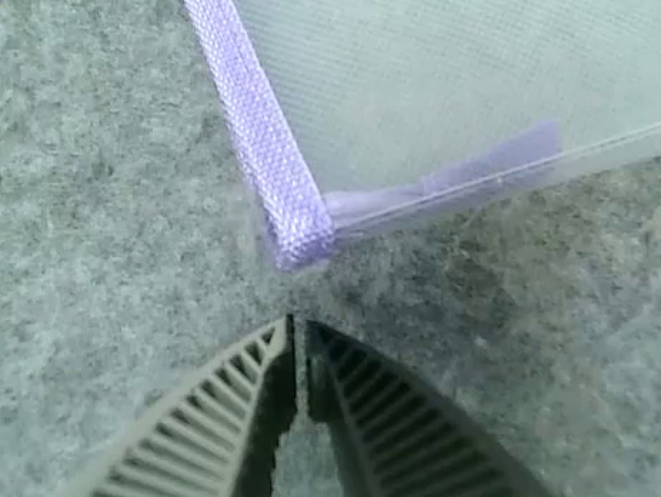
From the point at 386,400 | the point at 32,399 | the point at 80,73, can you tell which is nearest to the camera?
the point at 386,400

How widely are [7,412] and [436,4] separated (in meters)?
0.15

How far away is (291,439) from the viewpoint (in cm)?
15.0

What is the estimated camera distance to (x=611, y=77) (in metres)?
0.18

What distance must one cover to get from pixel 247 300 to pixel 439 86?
0.255 ft

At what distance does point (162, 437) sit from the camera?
0.10 m

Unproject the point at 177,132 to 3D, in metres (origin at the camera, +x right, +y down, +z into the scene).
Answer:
(-0.039, -0.030, 0.166)

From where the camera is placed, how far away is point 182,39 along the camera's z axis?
0.17 meters

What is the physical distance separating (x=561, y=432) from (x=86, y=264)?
0.12 m

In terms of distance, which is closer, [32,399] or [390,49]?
[32,399]

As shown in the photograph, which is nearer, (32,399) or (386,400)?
(386,400)

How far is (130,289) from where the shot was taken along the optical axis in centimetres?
15.6

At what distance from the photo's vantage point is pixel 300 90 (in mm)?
171

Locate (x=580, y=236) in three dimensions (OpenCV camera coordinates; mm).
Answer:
(65, -3, 167)

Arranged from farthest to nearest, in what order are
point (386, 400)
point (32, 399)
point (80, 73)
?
point (80, 73) → point (32, 399) → point (386, 400)

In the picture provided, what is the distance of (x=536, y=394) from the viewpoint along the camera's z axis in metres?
0.16

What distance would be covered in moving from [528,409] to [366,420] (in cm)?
7.0

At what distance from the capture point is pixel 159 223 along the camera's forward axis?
6.31 inches

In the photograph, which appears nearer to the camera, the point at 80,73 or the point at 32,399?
the point at 32,399

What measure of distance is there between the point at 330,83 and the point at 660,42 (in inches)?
3.79

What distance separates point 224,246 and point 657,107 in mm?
124

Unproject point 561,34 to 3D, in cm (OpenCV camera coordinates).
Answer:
(6.6, -6.1, 18.0)

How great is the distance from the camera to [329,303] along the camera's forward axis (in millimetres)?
158
